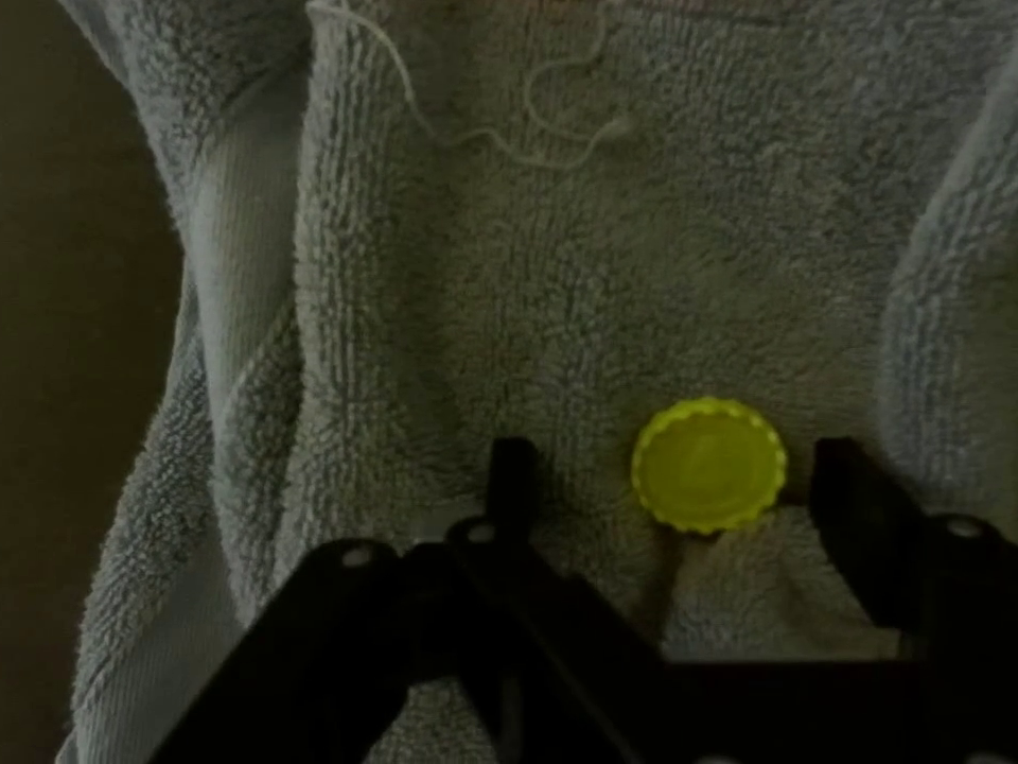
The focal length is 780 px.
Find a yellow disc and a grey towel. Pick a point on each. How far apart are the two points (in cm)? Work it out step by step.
Yellow disc: pixel (709, 457), depth ≈ 15.4 cm
Grey towel: pixel (874, 245), depth ≈ 14.4 cm
Difference in the image plane ≈ 4.9 cm
Depth difference = 15.4 - 14.4 = 1.0 cm
Total distance = √(difference in the image plane² + depth difference²) = √(4.9² + 1.0²) = 5.0 cm
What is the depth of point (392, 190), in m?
0.145
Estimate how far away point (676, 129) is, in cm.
14.6
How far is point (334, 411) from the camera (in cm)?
14.8
